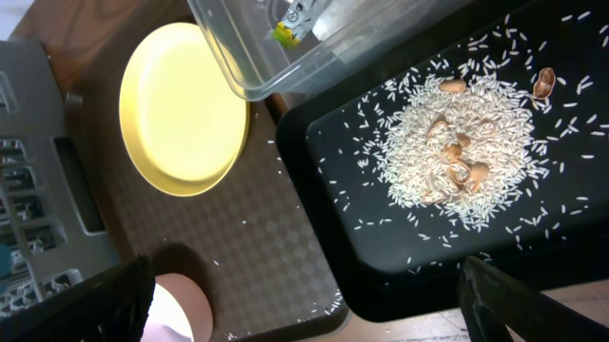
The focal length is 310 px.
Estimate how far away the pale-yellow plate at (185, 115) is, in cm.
35.6
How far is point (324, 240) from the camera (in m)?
0.274
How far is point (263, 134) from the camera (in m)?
0.311
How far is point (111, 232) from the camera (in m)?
0.422
